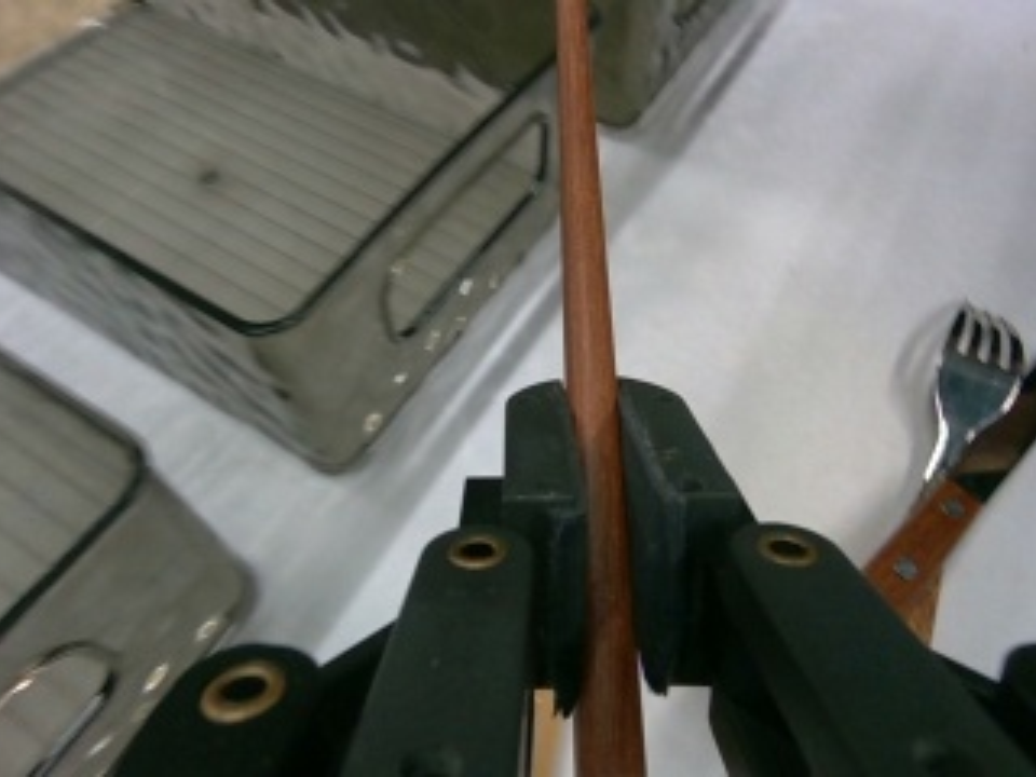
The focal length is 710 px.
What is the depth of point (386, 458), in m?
0.220
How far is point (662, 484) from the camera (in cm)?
7.8
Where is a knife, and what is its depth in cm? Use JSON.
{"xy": [904, 564], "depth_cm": 18.2}
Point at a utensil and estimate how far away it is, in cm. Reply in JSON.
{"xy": [982, 354], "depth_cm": 22.6}
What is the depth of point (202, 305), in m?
0.154
